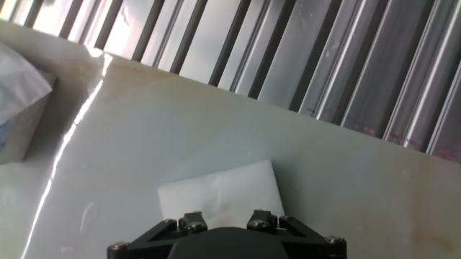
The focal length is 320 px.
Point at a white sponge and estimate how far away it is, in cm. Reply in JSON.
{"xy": [238, 191], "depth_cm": 27.6}
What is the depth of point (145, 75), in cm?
31.5
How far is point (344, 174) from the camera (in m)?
0.29
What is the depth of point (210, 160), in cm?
30.5
